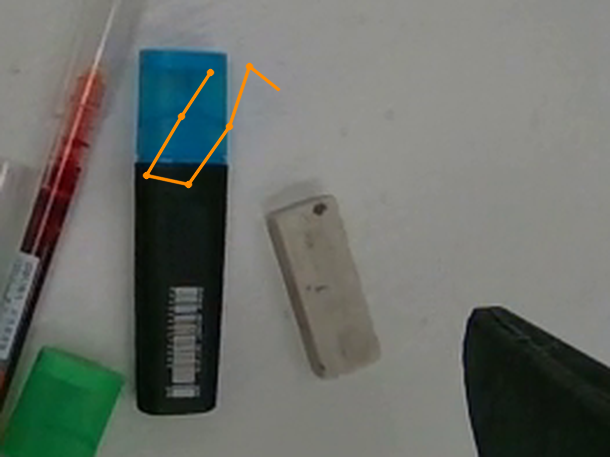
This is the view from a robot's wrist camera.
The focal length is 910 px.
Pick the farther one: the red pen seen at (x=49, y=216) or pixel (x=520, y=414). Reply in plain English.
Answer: Of the pair the red pen seen at (x=49, y=216) and pixel (x=520, y=414), the one farther out is the red pen seen at (x=49, y=216).
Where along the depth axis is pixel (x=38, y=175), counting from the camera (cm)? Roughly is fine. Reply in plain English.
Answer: The camera is separated from pixel (x=38, y=175) by 25cm.
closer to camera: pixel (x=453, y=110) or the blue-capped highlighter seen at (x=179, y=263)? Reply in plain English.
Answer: Of the blue-capped highlighter seen at (x=179, y=263) and pixel (x=453, y=110), the one nearer the lens is the blue-capped highlighter seen at (x=179, y=263).
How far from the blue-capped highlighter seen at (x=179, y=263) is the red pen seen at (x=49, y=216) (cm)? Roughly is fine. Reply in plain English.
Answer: distance from the red pen seen at (x=49, y=216) to the blue-capped highlighter seen at (x=179, y=263) is roughly 4cm
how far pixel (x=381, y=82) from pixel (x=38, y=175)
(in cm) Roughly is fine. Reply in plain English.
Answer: Straight-line distance, pixel (x=381, y=82) to pixel (x=38, y=175): 11cm.
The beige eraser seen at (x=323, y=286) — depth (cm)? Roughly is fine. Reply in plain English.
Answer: The beige eraser seen at (x=323, y=286) sits 28cm from the camera.
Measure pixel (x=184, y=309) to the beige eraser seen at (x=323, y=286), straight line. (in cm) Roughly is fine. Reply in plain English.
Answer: The estimated distance from the beige eraser seen at (x=323, y=286) to pixel (x=184, y=309) is 4cm.
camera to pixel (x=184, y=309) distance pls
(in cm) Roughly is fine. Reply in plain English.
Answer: The depth of pixel (x=184, y=309) is 26cm.
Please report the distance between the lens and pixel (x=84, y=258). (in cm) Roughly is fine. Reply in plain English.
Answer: The depth of pixel (x=84, y=258) is 26cm.
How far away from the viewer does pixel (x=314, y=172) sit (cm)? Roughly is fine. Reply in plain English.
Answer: Seen from the camera, pixel (x=314, y=172) lies at a depth of 29cm.
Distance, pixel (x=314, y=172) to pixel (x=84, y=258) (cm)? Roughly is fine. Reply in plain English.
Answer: The actual distance between pixel (x=314, y=172) and pixel (x=84, y=258) is close to 8cm.
